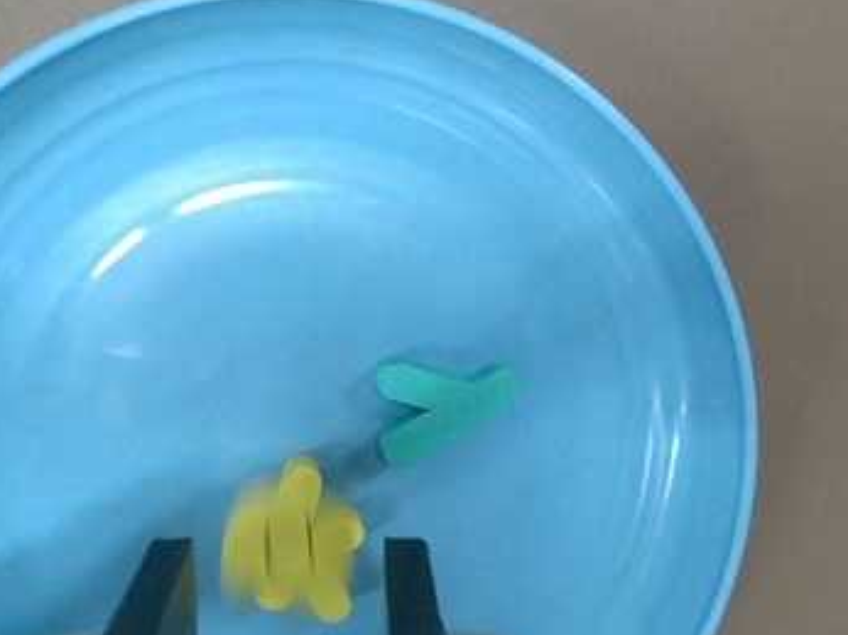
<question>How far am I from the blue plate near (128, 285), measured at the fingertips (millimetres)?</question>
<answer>77 mm</answer>
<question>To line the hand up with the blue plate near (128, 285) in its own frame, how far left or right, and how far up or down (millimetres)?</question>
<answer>37 mm to the left; 47 mm up</answer>
